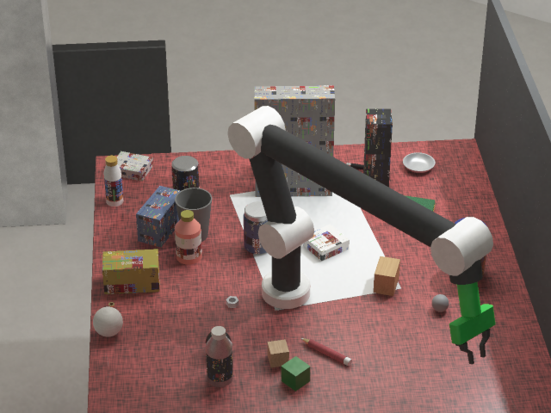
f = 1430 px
What is the depth value of the spot at pixel 458,274? Use a full sentence.
The spot at pixel 458,274 is at a depth of 2.85 m.
What is the distance between the camera and the box at 327,243? Use a full sentence.
The range from the camera to the box at 327,243 is 3.43 m.
Please report the distance between the lens and the block at 295,373. Use a full sentence.
Looking through the camera, the block at 295,373 is about 3.05 m away.
